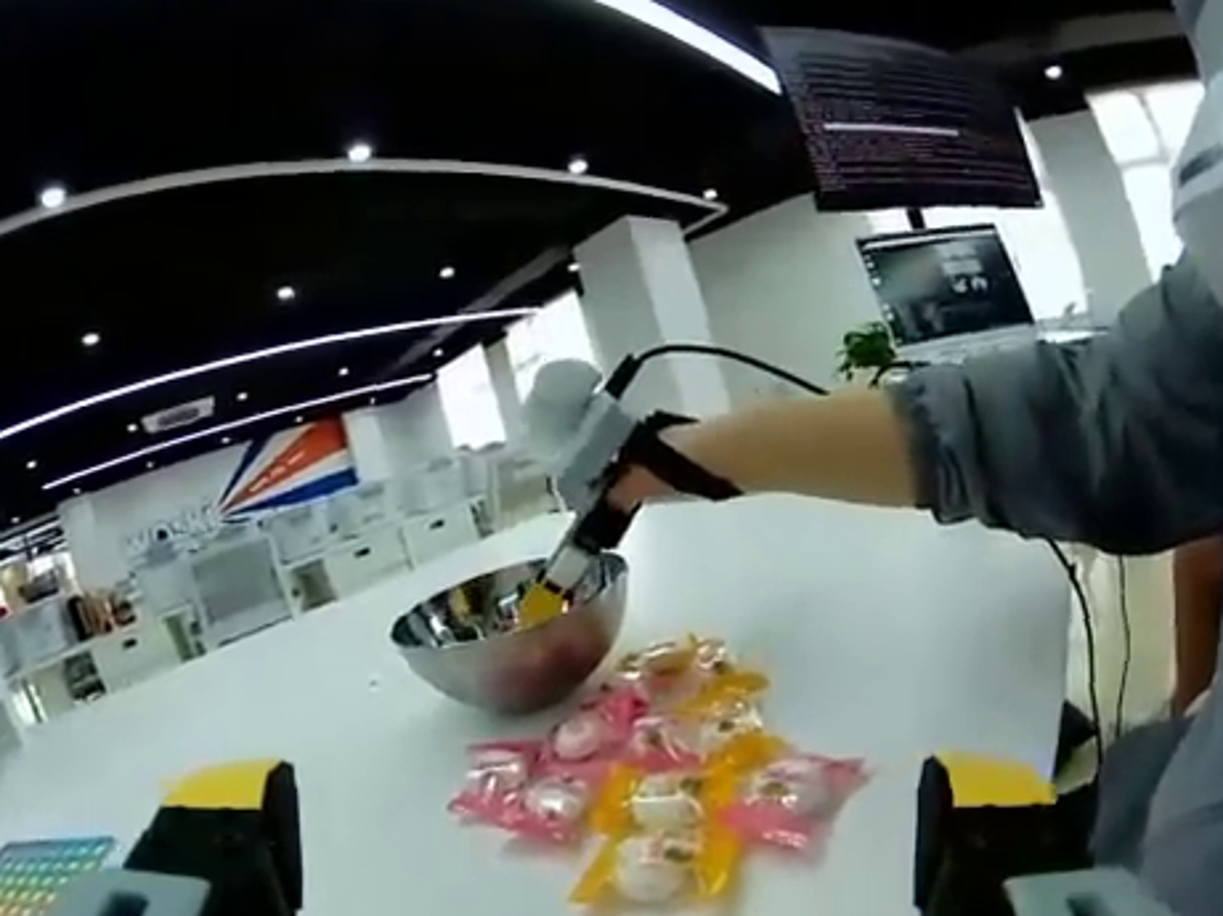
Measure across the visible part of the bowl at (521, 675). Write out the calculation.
Real size ≈ 16.3 cm
Edge pixels: (414, 669), (625, 609)
Size in pixels = sqrt((625 - 414)^2 + (669 - 609)^2) = 219 px
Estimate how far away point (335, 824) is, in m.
0.303
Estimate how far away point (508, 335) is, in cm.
591.2
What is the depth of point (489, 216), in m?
3.957
